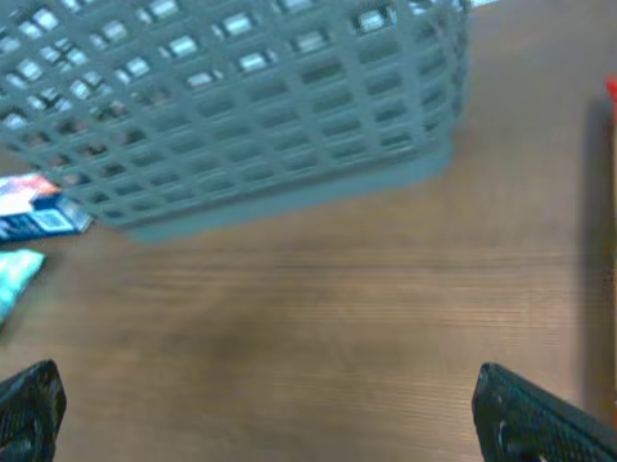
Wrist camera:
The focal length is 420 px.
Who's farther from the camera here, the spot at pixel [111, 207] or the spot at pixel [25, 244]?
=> spot at pixel [25, 244]
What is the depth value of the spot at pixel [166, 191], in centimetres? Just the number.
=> 34.4
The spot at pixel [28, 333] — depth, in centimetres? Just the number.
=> 37.5
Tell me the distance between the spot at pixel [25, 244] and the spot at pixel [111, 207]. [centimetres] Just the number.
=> 23.3
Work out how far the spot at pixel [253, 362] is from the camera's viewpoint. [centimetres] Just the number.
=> 27.8
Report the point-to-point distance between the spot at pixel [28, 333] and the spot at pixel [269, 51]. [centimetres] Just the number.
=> 34.3
